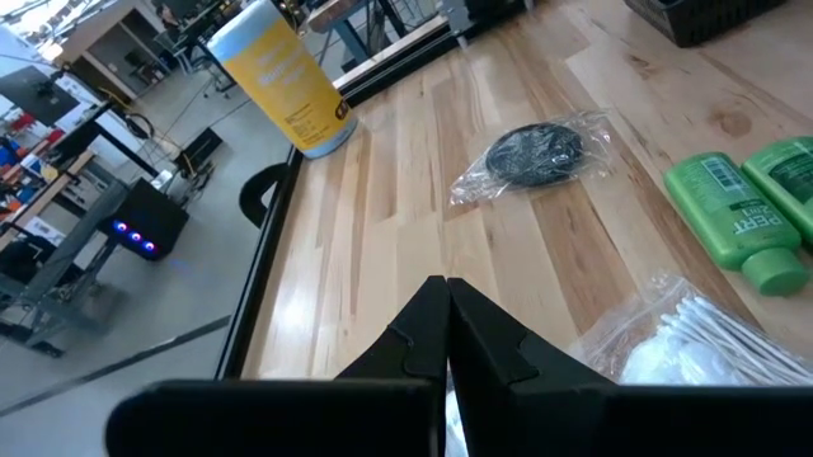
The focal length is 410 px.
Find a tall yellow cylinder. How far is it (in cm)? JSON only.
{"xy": [258, 48], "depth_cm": 53.6}
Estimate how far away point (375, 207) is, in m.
0.476
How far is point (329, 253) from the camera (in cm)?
46.7
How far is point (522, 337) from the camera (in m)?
0.072
